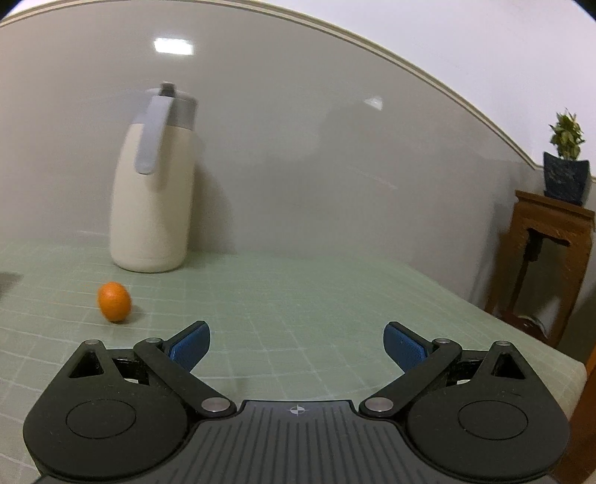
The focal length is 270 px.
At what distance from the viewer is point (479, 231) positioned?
0.80m

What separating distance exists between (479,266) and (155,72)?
1113mm

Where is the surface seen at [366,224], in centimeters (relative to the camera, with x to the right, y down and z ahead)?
(16.5, -7.2, 63.1)

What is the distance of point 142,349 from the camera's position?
3.13 inches

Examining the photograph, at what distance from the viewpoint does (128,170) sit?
0.31m

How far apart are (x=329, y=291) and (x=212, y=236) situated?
0.823 feet

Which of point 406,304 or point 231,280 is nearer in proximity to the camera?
point 231,280

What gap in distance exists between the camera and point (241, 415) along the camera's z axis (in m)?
0.05

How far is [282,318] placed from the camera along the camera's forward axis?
1.024ft

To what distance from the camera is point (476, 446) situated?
0.04 m

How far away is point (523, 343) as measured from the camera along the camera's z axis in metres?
0.31

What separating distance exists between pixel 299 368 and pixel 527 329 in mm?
951

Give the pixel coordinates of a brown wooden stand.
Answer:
[547, 260]

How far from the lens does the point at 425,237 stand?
2.329ft

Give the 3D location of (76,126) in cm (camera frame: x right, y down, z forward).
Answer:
(-42.0, -24.8, 36.6)

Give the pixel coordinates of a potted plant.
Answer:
(566, 160)

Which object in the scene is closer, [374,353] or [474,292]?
[374,353]

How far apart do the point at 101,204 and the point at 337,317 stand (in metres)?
0.46

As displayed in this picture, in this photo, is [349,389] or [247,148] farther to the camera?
[247,148]
